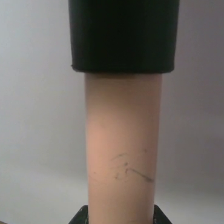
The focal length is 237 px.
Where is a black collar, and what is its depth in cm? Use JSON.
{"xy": [123, 28], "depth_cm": 5.6}
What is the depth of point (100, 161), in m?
0.067
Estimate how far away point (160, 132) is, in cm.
36.9
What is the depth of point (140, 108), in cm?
6.3
